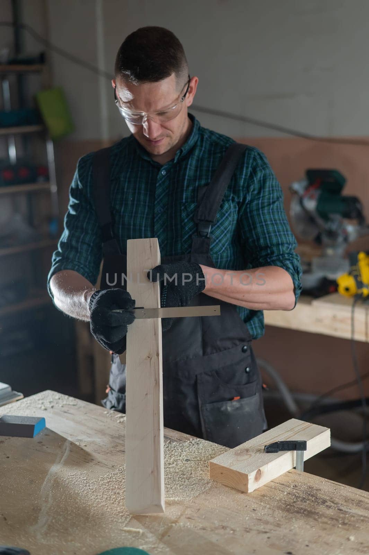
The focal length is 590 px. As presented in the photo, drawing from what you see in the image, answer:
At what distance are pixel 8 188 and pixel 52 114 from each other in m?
0.58

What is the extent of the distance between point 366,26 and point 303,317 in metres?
1.36

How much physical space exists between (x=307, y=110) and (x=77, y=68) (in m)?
1.74

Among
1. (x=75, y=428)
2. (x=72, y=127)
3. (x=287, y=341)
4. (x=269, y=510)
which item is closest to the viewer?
(x=269, y=510)

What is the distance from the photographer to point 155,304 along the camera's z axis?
115 cm

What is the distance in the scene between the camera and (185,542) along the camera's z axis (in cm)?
96

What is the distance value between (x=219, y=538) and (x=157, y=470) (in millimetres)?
164

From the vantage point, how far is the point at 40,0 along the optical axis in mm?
4016

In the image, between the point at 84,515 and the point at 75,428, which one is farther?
the point at 75,428

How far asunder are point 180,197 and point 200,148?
0.15m

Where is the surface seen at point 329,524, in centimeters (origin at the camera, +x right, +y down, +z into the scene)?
(24, 42, 99)

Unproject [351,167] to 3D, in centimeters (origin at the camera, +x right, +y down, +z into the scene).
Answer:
(80, -53, 283)

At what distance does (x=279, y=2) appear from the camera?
2912mm

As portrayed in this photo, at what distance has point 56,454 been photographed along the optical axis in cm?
127

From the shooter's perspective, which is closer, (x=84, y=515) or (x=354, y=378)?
(x=84, y=515)

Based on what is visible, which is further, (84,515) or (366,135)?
(366,135)

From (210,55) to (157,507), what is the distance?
2.73m

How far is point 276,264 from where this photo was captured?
1472mm

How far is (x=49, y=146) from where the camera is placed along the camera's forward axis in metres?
4.07

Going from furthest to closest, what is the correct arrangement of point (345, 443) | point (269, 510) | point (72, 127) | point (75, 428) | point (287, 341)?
point (72, 127) → point (287, 341) → point (345, 443) → point (75, 428) → point (269, 510)

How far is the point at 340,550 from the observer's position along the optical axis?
0.93m

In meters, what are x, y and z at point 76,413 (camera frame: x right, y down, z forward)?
(-0.27, 0.34, 1.47)

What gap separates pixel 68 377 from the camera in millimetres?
3812
